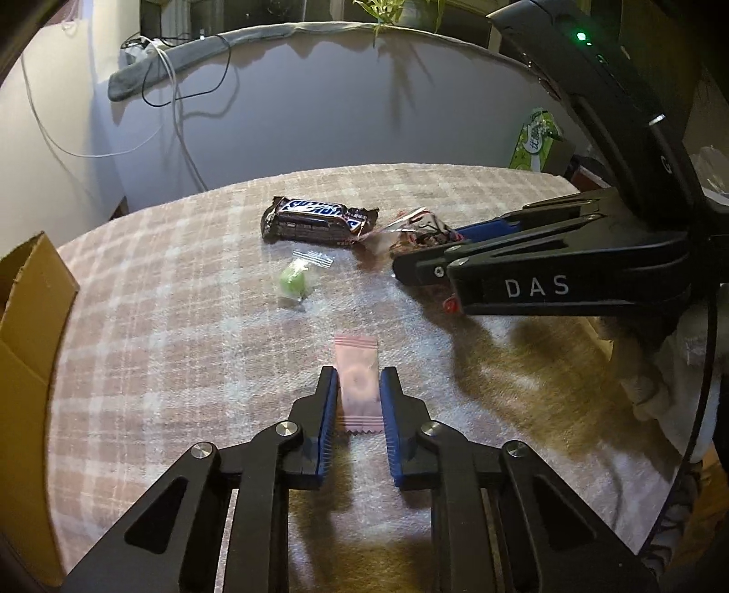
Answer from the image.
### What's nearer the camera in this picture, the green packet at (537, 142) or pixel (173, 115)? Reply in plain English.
Pixel (173, 115) sits closer.

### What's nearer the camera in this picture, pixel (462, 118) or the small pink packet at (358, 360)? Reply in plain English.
The small pink packet at (358, 360) sits closer.

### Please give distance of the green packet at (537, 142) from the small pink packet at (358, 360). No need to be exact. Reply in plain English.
approx 847 mm

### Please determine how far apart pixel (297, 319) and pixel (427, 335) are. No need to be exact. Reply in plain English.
Best guess: 69 mm.

